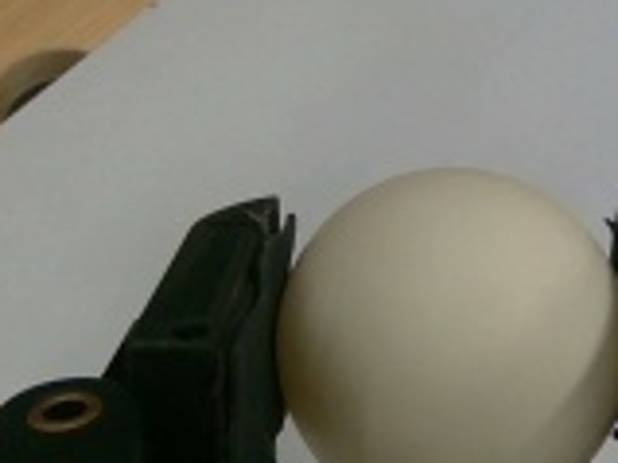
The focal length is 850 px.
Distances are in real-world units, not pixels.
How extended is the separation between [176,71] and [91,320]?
0.109m

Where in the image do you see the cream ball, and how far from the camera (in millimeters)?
(452, 344), 84 millimeters

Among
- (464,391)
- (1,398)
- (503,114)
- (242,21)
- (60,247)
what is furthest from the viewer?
(242,21)

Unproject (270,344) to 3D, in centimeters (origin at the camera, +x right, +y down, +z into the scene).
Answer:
(-0.4, 1.3, 9.7)

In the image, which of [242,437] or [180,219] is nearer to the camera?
[242,437]

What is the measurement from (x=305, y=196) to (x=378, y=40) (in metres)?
0.082

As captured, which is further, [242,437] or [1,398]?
[1,398]

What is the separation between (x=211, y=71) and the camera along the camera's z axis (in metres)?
0.333

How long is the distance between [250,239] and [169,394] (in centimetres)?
2.6

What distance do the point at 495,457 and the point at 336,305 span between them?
23 mm

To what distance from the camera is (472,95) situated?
32.6 cm

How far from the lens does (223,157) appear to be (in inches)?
12.24

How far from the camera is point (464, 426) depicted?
8.4 cm

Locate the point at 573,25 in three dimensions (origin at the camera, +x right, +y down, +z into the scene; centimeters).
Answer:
(11.1, -8.6, 34.6)

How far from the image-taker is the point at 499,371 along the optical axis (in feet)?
0.271

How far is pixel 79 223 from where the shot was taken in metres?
0.296

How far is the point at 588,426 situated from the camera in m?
0.083

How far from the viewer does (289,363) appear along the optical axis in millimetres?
97
